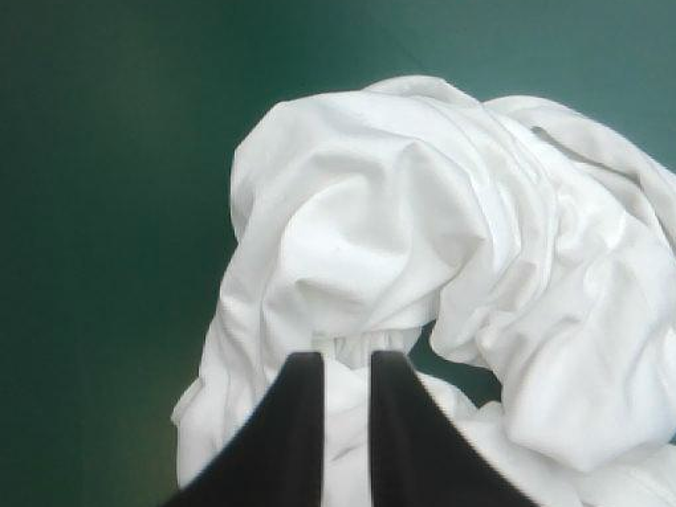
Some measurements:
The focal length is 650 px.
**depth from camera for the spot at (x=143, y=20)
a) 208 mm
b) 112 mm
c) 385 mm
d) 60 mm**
c

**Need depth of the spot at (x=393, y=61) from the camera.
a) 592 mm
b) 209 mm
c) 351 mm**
c

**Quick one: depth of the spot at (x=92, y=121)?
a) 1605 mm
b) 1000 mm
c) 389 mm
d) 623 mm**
c

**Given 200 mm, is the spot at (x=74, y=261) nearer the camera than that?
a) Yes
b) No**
b

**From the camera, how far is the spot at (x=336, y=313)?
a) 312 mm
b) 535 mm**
a

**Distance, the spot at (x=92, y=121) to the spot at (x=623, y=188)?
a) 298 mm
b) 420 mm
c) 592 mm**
a

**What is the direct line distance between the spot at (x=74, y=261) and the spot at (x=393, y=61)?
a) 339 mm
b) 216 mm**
b

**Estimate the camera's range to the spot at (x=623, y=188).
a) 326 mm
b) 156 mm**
a

